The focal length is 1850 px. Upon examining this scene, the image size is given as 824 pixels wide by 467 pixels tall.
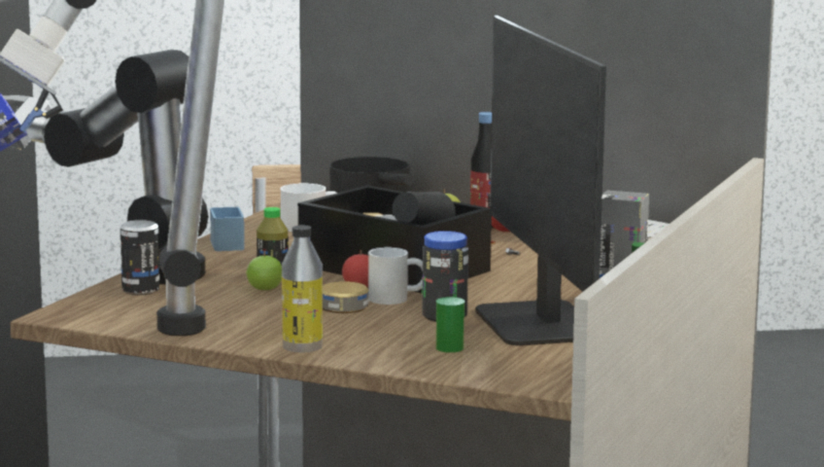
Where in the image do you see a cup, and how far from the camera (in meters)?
(423, 207), 3.349 meters

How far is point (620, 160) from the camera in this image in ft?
12.38

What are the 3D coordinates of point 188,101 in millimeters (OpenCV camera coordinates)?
(-356, -210, 2961)

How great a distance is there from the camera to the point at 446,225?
330.6 centimetres

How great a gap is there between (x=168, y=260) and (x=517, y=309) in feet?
1.97

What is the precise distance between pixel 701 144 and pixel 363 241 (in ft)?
2.54

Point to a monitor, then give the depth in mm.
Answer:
(546,175), 3002 mm

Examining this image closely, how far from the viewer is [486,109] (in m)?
3.87

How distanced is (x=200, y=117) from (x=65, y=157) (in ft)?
1.82

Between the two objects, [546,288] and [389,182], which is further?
[389,182]

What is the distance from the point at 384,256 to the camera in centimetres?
326.3

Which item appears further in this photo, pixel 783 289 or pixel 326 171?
pixel 783 289

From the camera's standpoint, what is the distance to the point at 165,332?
3.03m

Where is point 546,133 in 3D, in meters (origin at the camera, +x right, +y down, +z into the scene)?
(0.217, -0.161, 2.991)

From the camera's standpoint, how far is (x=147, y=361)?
19.536 ft

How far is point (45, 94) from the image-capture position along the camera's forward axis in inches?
114.46

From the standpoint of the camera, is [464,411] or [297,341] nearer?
[297,341]

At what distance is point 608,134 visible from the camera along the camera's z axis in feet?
12.38

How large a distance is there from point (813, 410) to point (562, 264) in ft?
9.22
